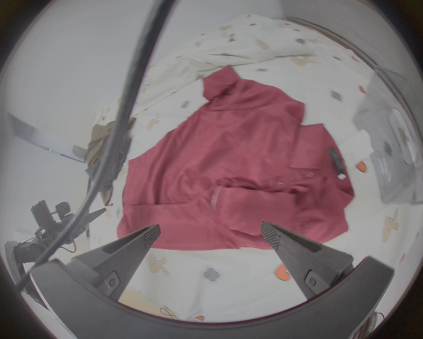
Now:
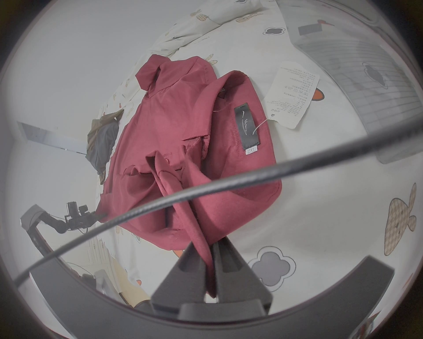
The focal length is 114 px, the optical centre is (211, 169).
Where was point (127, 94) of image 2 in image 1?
[142, 101]
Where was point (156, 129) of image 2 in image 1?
[247, 170]
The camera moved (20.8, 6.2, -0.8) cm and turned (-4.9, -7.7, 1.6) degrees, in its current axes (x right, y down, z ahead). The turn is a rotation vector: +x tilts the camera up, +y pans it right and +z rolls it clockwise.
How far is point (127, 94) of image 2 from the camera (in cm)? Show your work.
Match in image 1: (142, 101)
Lens distortion: too large to triangulate
Depth ~ 54.1 cm
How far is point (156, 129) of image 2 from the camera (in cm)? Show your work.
Match in image 1: (247, 170)
Lens distortion: too large to triangulate
Depth ~ 21.0 cm
